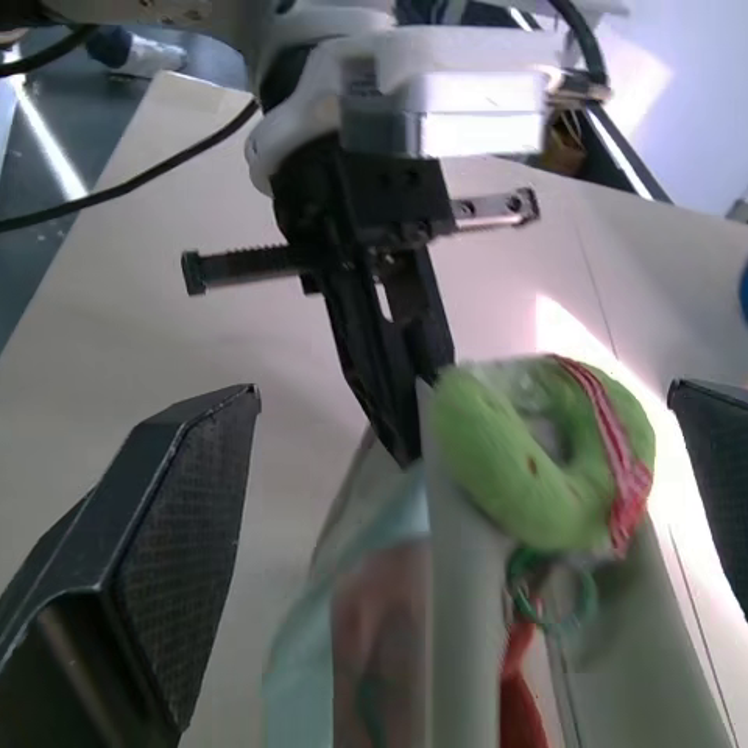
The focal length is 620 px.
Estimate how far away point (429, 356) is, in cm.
18.1
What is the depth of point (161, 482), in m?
0.067
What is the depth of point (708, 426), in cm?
9.0
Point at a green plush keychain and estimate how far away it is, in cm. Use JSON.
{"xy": [578, 499], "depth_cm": 10.8}
